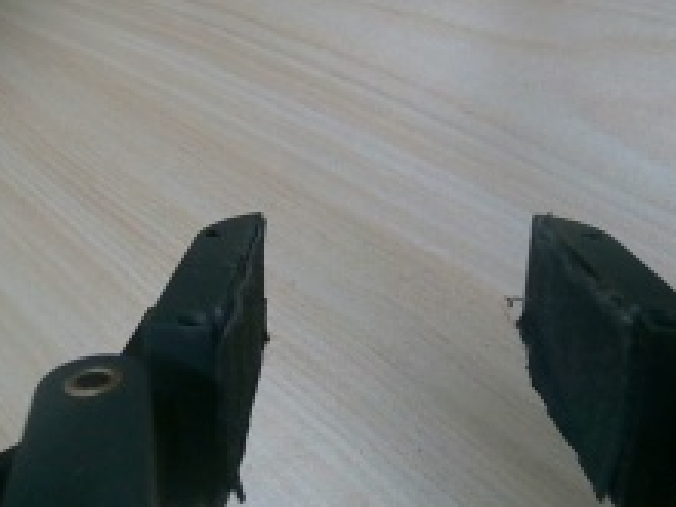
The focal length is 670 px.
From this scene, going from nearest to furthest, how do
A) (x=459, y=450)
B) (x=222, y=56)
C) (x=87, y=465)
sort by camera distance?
(x=87, y=465), (x=459, y=450), (x=222, y=56)

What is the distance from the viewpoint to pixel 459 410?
6.03 inches

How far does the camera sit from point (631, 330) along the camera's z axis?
2.79 inches

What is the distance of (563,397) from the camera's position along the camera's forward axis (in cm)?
8.9

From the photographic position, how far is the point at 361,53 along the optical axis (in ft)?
0.664

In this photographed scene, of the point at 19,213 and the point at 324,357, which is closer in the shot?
the point at 324,357

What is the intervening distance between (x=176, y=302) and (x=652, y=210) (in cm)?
12.0

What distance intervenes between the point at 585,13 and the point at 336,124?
7.5 centimetres

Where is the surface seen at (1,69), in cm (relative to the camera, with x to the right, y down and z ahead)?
(-13.8, -7.6, 27.0)

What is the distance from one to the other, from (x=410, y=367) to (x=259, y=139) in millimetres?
86

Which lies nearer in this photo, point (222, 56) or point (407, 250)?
point (407, 250)

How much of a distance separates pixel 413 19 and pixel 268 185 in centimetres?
6.7

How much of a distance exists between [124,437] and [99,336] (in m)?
0.147

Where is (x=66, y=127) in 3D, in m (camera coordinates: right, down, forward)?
(-0.099, -0.046, 0.240)

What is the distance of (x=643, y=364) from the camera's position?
0.070 meters

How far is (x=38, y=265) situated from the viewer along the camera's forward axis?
21.9 centimetres

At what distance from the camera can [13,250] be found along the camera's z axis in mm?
226

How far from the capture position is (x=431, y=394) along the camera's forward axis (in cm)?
15.7

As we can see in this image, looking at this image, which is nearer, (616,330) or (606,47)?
(616,330)

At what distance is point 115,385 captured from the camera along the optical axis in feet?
0.228

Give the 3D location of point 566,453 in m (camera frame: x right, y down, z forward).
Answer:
(0.048, 0.042, 0.142)

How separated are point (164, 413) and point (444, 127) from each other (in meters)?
0.129

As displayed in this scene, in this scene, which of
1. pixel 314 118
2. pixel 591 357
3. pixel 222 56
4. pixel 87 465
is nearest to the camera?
pixel 87 465
